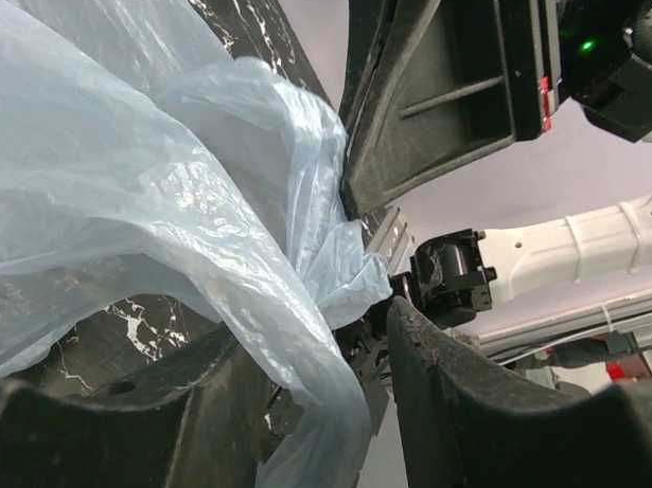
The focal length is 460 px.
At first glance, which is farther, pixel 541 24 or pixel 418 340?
pixel 541 24

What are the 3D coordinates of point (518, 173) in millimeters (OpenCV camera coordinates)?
(296, -108, 694)

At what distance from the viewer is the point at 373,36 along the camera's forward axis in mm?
151

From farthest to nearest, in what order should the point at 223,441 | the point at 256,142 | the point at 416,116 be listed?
1. the point at 416,116
2. the point at 256,142
3. the point at 223,441

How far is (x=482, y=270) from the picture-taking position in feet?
1.45

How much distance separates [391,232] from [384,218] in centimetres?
2.7

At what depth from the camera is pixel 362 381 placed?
1.535 feet

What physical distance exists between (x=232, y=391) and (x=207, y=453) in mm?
18

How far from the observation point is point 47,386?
0.21 meters

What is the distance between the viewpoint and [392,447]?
1.555 ft

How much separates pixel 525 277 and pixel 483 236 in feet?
0.18

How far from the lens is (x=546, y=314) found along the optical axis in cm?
75.1

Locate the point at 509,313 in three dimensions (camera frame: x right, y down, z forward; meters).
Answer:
(0.315, 0.120, 0.775)

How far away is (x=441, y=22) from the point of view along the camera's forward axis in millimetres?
159

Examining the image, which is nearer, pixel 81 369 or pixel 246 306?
pixel 246 306

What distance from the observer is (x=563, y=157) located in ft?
2.17

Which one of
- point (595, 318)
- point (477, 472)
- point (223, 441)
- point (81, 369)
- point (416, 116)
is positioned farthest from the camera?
point (595, 318)

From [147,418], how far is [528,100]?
6.47 inches

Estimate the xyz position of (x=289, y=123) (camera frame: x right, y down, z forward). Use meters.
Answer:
(-0.009, -0.031, 0.120)

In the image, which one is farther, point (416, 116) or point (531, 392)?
point (416, 116)

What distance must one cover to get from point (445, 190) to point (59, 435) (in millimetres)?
743

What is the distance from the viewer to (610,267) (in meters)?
0.42

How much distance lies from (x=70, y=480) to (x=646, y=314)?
0.82 meters
